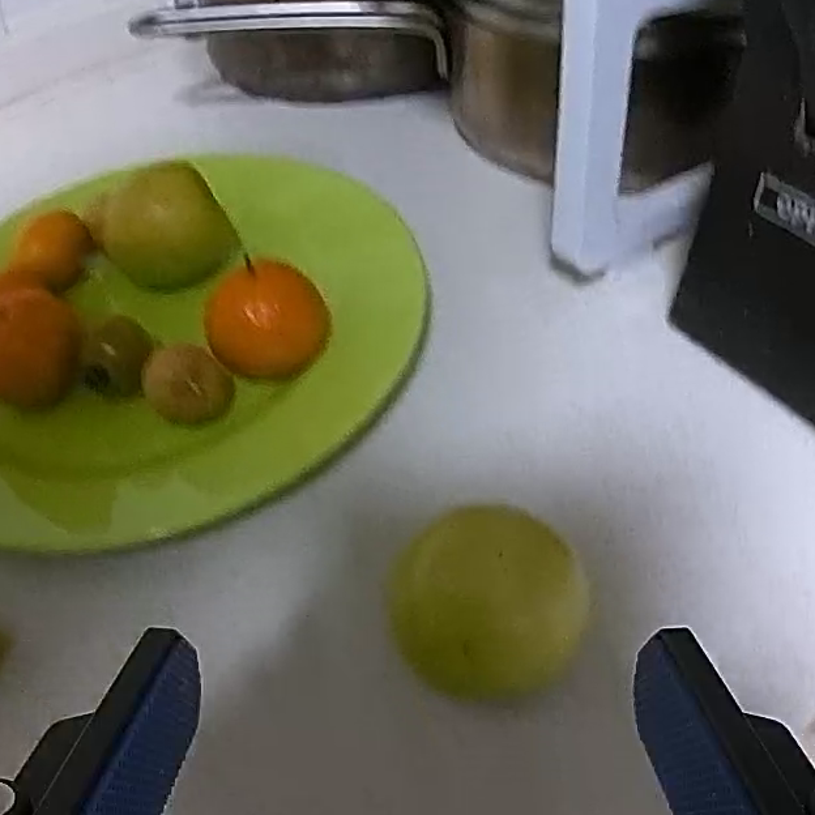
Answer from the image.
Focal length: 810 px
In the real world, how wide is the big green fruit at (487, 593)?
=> Edge to edge, the big green fruit at (487, 593) spans 1.9 inches.
